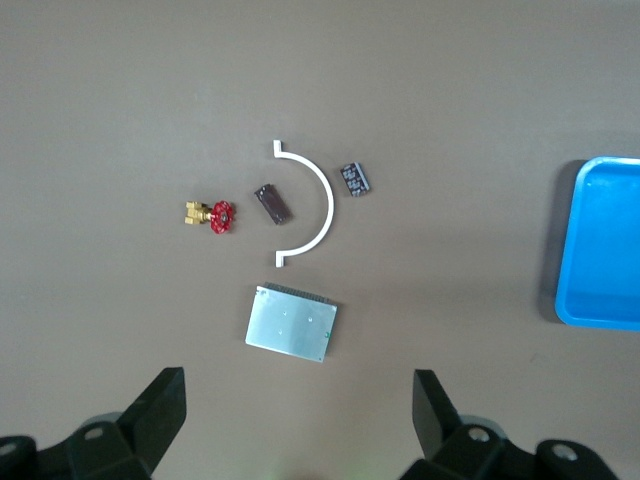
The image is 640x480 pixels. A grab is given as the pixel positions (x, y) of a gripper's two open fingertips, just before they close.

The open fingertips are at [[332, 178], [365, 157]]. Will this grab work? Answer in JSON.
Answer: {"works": true}

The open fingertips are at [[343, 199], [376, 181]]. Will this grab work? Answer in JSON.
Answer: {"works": true}

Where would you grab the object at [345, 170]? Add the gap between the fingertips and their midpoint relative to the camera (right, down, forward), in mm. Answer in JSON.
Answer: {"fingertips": [[339, 187], [369, 172]], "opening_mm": 52, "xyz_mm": [49, -101, 612]}

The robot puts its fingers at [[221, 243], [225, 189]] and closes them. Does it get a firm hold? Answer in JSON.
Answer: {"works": true}

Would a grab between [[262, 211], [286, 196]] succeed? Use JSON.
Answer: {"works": true}

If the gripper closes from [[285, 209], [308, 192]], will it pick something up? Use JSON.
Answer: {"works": false, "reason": "finger_hits_object"}

